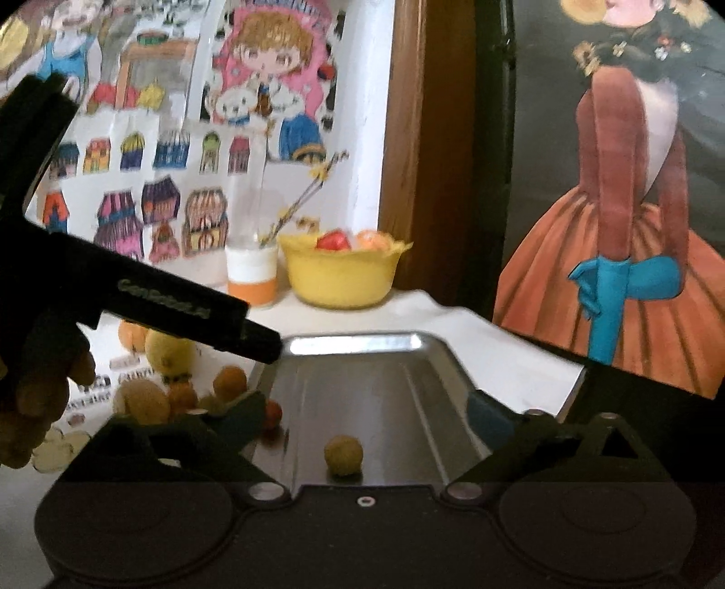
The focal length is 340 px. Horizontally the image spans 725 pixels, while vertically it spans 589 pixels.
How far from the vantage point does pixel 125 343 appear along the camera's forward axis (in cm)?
31.7

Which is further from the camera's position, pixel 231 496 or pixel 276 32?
pixel 276 32

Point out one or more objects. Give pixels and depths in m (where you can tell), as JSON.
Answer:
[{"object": "small yellow fruit", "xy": [343, 454], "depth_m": 0.205}, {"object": "small red fruit", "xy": [273, 413]}, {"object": "steel tray", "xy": [354, 345], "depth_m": 0.388}]

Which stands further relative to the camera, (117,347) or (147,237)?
(147,237)

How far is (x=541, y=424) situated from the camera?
0.08 meters

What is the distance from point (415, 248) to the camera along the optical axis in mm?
632

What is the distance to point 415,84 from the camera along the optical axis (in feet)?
1.70

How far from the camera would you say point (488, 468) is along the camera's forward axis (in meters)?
0.06

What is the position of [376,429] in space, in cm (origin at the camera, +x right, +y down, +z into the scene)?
(0.8, 9.3, 26.0)

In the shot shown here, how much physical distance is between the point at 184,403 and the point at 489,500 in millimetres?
255

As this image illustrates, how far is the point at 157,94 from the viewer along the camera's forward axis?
1.104 feet

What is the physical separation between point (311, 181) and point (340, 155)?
0.13 metres

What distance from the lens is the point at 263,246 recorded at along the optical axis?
0.48 m

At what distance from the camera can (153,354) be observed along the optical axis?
0.28 m

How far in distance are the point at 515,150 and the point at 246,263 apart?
0.59 metres

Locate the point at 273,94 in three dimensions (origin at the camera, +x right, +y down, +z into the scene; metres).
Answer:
(-0.157, -0.372, 0.470)

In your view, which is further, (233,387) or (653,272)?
(653,272)

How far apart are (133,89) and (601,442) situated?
22.37 inches
